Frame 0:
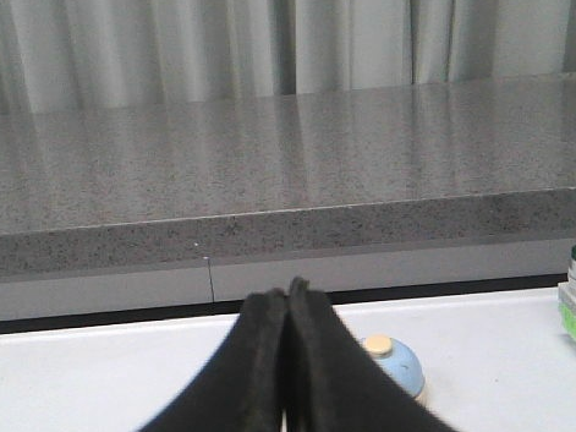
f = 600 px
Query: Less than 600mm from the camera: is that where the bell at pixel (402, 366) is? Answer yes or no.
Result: Yes
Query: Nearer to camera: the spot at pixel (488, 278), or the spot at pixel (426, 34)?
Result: The spot at pixel (488, 278)
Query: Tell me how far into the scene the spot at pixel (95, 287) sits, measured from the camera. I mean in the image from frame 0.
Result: 540mm
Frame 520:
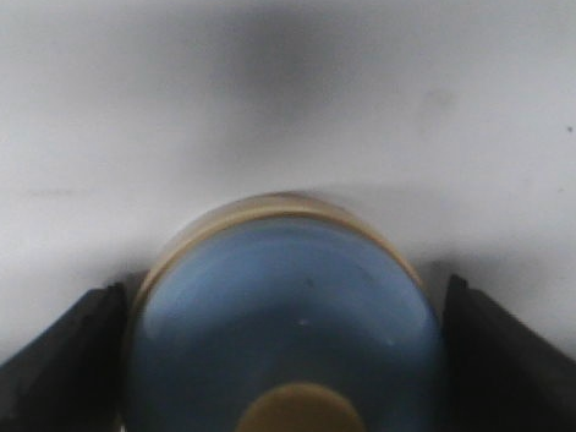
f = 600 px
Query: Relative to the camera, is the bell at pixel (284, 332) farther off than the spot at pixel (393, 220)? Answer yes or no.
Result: No
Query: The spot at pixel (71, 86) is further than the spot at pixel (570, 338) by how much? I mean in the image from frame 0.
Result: 665mm
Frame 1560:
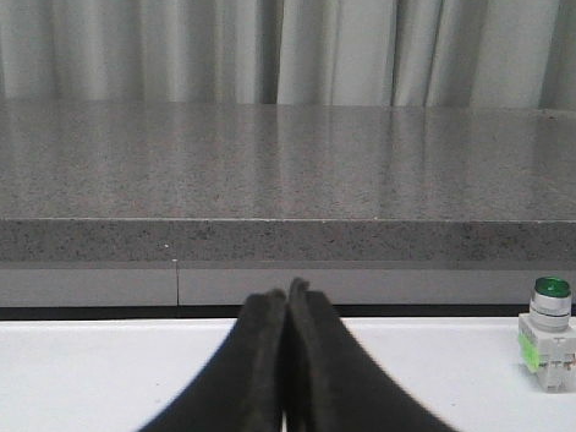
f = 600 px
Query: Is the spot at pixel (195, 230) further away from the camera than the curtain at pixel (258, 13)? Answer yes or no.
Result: No
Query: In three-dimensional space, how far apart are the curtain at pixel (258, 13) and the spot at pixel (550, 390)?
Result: 829mm
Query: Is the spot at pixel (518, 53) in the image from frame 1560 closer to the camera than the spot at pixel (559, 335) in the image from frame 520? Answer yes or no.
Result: No
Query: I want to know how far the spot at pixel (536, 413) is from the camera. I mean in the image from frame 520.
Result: 84mm
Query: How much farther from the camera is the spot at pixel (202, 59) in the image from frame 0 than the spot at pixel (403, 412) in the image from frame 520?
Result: 1005mm
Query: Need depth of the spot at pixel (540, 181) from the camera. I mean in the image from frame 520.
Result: 132mm
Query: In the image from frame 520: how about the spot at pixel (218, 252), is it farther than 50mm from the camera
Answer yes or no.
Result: Yes
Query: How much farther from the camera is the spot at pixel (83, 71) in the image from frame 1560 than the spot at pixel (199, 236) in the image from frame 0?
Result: 581mm
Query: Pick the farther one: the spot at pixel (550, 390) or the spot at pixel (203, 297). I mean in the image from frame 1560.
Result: The spot at pixel (203, 297)
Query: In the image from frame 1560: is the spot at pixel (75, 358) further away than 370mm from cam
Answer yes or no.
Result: Yes
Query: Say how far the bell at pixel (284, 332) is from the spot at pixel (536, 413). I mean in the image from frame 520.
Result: 37mm
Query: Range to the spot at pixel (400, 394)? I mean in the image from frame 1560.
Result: 82mm
